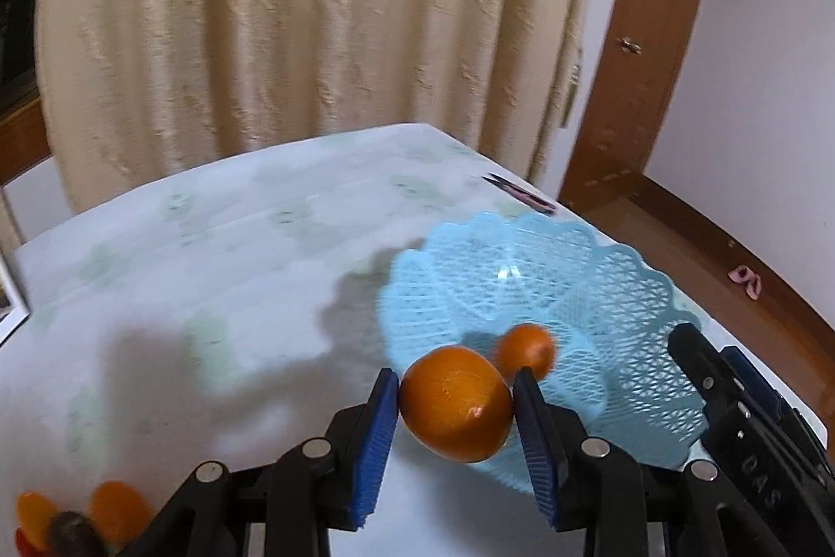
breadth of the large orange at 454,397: 0.04 metres
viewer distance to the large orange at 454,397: 0.11 metres
